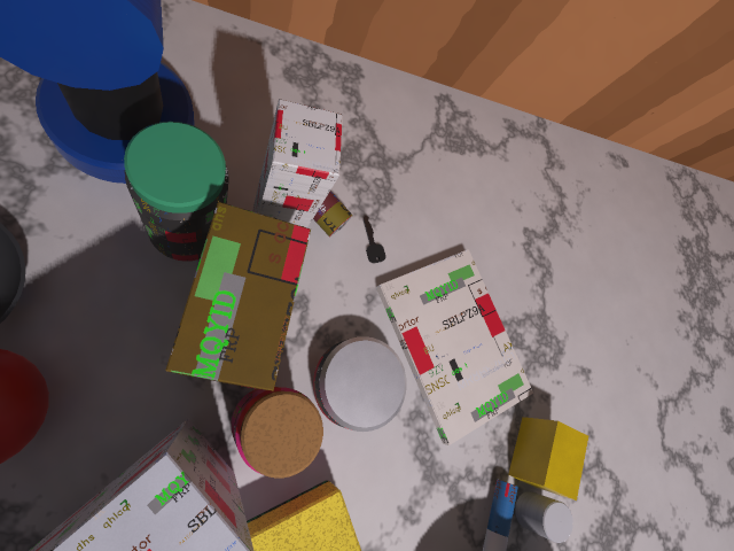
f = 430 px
Looking through the camera, the can at x=360, y=383 is about 388 millimeters away.
From the box at x=299, y=163 to the book at x=454, y=344 it is 281 millimeters.
The distance from the camera to the point at x=524, y=509 is 435 millimeters.
The can at x=360, y=383 lies at a distance from the jar at x=176, y=185 of about 225 millimeters.
Compared with the point at x=94, y=529, the box at x=299, y=163 is farther from the lens by 78 millimeters.
The book at x=454, y=344 has a depth from the camera of 455 millimeters.
Of the jar at x=176, y=185 and the point at x=123, y=527, the one with the larger depth is the jar at x=176, y=185.
